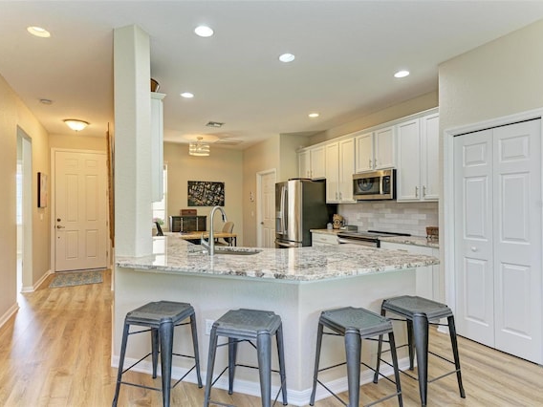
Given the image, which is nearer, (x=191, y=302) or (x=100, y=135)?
(x=191, y=302)

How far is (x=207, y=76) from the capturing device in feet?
11.2

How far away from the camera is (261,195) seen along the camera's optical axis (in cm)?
699

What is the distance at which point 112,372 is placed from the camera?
240cm

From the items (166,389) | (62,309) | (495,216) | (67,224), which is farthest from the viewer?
(67,224)

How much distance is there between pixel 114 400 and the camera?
77.7 inches

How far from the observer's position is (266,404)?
1.67 metres

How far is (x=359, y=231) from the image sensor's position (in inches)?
201

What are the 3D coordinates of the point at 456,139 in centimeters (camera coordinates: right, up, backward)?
(173, 61, -316)

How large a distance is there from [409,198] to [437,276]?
1037mm

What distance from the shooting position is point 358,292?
89.9 inches

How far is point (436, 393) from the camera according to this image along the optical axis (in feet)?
7.13

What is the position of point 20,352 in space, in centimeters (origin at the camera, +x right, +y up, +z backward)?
(-210, -125, -274)

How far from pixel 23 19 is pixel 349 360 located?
3.06 m

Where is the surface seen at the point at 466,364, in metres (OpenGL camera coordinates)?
(1.48, -1.23, -2.57)

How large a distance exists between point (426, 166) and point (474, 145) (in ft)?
2.68

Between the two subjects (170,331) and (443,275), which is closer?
(170,331)

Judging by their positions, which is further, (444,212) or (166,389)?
(444,212)

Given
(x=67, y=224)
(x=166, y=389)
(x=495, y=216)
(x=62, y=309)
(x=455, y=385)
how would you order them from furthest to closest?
(x=67, y=224)
(x=62, y=309)
(x=495, y=216)
(x=455, y=385)
(x=166, y=389)

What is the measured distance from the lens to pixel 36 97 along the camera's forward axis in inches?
155

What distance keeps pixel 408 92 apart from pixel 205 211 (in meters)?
4.87

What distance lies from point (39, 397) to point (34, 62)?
2.77 meters

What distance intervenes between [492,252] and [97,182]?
20.5 ft
